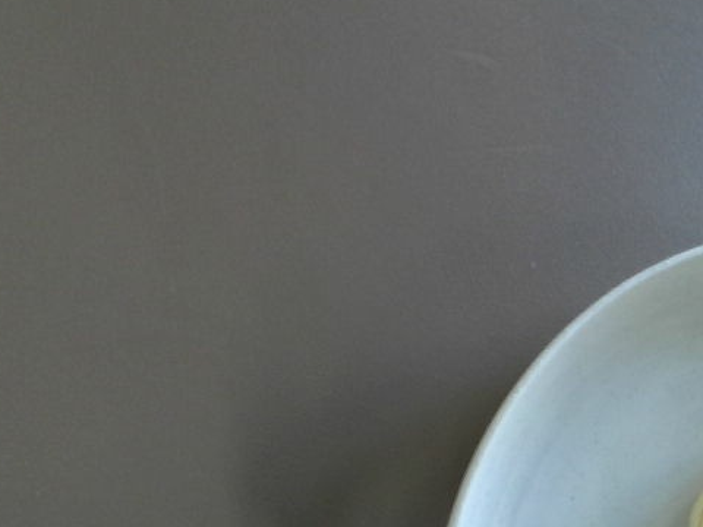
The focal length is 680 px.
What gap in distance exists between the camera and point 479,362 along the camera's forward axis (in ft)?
0.591

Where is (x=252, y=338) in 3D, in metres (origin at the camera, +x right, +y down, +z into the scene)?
(-0.025, 0.019, 0.173)

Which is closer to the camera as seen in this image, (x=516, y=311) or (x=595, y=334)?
(x=595, y=334)

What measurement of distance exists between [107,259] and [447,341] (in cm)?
8.9

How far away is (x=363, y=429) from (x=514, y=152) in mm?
88

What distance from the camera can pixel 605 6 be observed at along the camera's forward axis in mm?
205

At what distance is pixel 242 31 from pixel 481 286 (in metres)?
0.094

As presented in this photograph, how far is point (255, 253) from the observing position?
17.7cm

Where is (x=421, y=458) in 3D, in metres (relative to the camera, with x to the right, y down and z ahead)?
(0.018, 0.051, 0.173)

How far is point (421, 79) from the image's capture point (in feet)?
0.631

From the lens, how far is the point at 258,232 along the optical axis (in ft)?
0.584

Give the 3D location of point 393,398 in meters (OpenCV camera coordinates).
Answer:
(0.011, 0.035, 0.175)

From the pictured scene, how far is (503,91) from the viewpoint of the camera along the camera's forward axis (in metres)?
0.195

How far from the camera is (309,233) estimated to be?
0.180 meters

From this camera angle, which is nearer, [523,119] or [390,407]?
[390,407]

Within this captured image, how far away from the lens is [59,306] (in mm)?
168

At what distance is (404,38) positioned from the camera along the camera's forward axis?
0.636 ft

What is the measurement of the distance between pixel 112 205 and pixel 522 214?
0.356 feet

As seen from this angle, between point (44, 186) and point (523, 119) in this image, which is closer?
point (44, 186)

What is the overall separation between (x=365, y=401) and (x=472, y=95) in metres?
0.091

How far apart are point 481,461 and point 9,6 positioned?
16.3 cm
